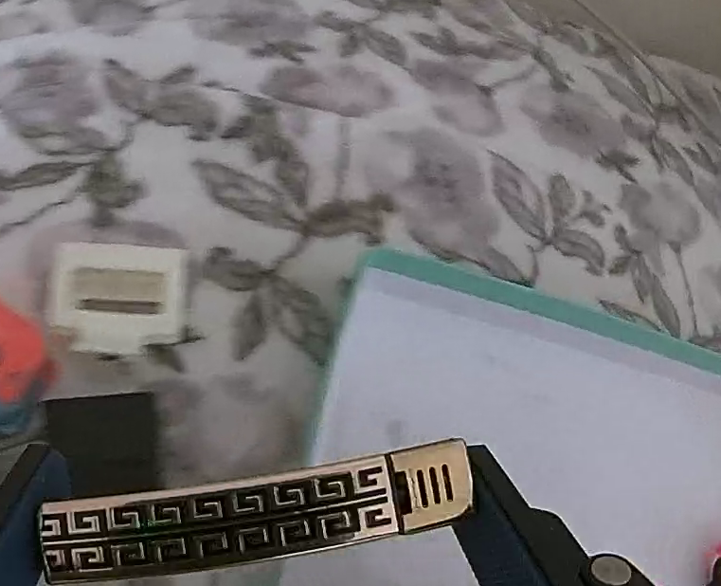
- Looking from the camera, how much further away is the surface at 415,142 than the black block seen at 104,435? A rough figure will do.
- 12 centimetres
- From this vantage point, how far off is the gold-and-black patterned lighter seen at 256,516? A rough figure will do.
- 9 centimetres
